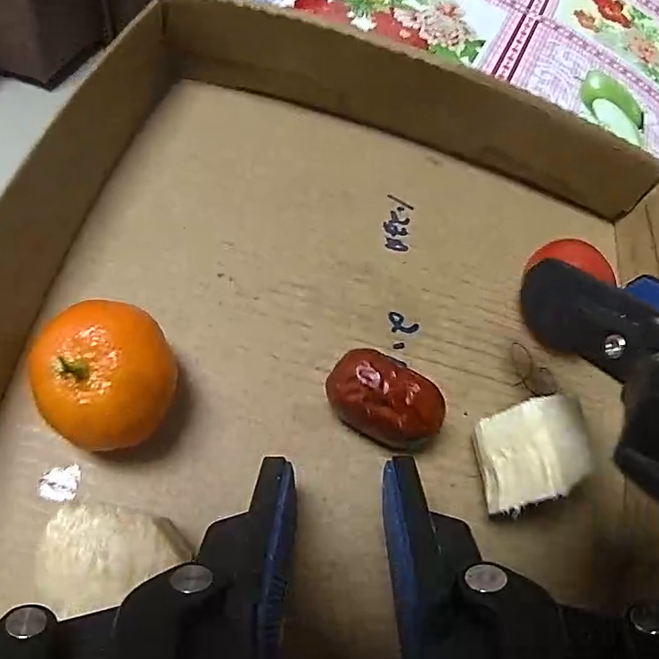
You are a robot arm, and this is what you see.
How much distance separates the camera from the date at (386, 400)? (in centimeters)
13.5 centimeters
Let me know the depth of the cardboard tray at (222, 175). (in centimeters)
17.4 centimeters
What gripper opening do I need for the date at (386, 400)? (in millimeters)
20 millimeters
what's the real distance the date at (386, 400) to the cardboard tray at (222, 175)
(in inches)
3.7 inches
